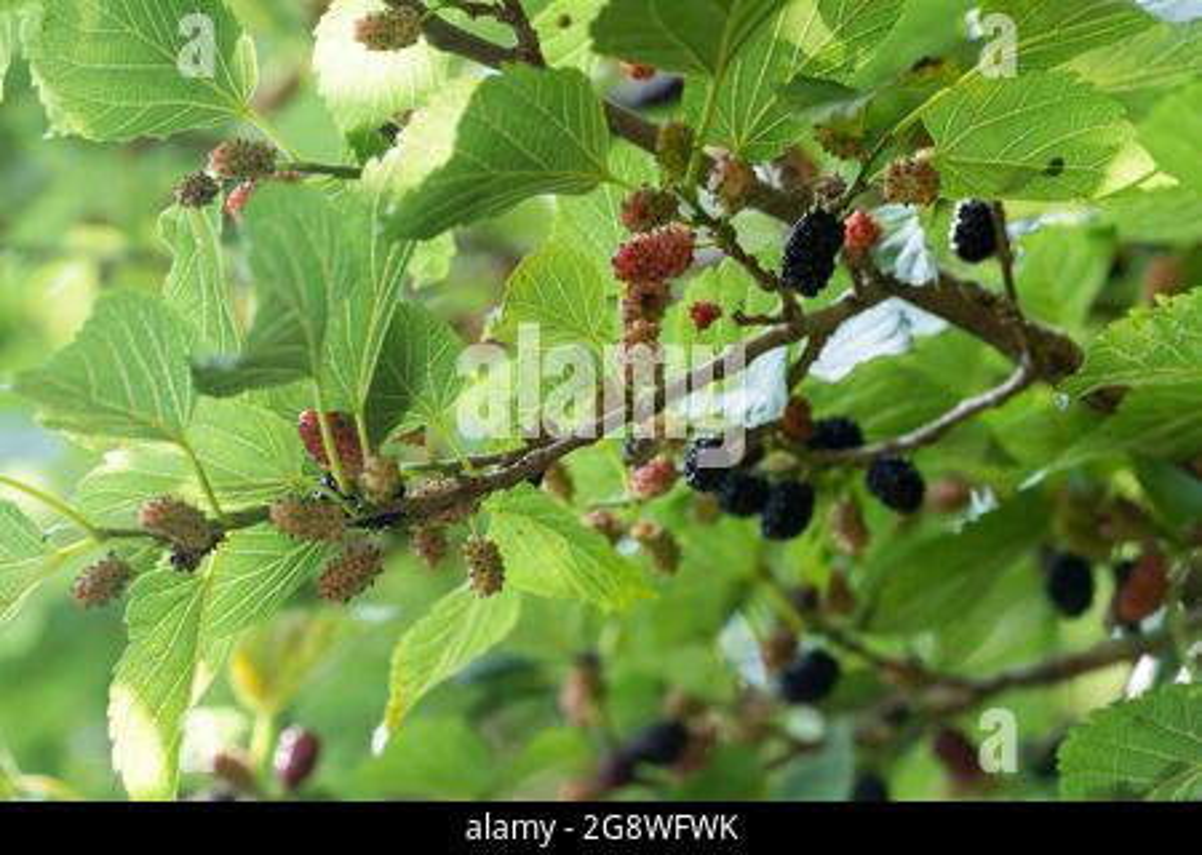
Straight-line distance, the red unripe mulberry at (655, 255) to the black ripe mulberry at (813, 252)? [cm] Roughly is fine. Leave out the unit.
4
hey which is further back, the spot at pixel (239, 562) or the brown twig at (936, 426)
brown twig at (936, 426)
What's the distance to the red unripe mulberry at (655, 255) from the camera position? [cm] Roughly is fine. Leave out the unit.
68
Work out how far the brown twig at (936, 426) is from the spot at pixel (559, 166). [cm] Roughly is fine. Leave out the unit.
18
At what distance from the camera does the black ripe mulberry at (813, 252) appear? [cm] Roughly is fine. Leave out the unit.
68
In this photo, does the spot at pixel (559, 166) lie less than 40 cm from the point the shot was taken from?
no
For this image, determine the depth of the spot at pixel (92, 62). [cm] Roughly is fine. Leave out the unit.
72
